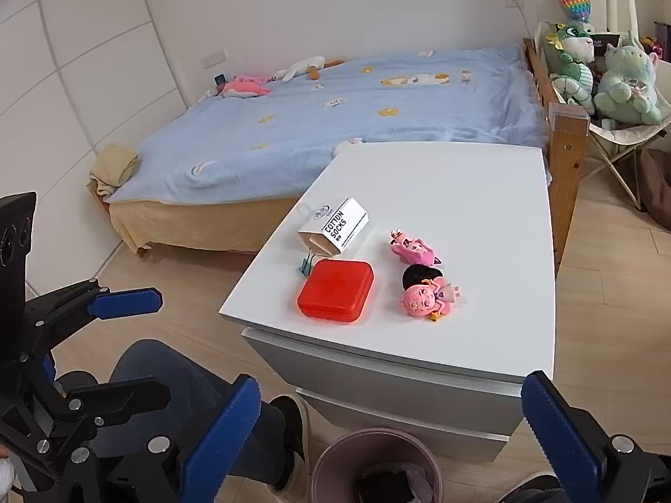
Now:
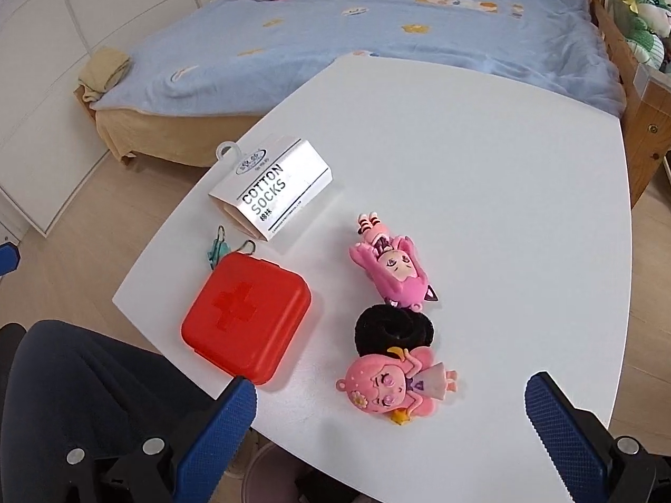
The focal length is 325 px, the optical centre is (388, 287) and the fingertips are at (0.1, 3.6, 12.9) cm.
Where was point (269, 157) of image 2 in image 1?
[332, 209]
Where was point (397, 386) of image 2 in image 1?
[430, 294]
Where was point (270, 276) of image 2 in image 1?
[351, 265]
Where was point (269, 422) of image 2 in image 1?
[360, 338]
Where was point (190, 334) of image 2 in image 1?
[305, 303]
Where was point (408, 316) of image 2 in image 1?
[428, 268]
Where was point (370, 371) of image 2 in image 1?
[415, 290]
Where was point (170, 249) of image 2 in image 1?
[266, 273]
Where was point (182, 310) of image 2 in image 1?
[291, 297]
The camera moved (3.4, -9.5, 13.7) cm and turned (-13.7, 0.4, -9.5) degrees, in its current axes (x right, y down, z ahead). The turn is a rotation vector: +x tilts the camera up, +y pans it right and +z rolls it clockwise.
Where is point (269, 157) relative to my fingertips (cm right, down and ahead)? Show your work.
In image 1: (332, 209)
Lens distortion: too large to triangulate
Depth ≈ 18.5 cm
Right of the camera ≈ -7.6 cm
Down from the camera ≈ -8.2 cm
From the fingertips = (right, down, depth) - fingertips = (-7.6, -8.2, 18.5) - (0.1, 3.6, 12.9) = (-7.7, -11.8, 5.6) cm
Between the fingers? no
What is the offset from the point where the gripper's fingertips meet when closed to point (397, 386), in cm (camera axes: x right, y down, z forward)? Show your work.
In image 1: (430, 294)
Lens distortion: small
Corrected for the turn = (430, 294) rotated by (13.7, -0.4, 9.5) degrees = (433, 222)
Shift in y = 222 - 386 = -164 px
Pixels from centre = 222 - 287 = -65 px
Depth = (focal length * move down - pixels from centre * move ahead) / shift = (325 * (-9.5) - (-65) * 13.7) / (-164) = (-3087.5 - (-890.5)) / (-164) = -2197 / (-164) = 13.4 cm
Right of the camera = (x - centre x) * depth / focal length = (397 - 388) * 13.4 / 325 = 0.4 cm
Down from the camera = (y - centre y) * depth / focal length = (386 - 287) * 13.4 / 325 = 4.1 cm
From the fingertips = (right, down, depth) - fingertips = (0.4, 4.1, 13.4) - (0.1, 3.6, 12.9) = (0.3, 0.5, 0.5) cm
Between the fingers? yes
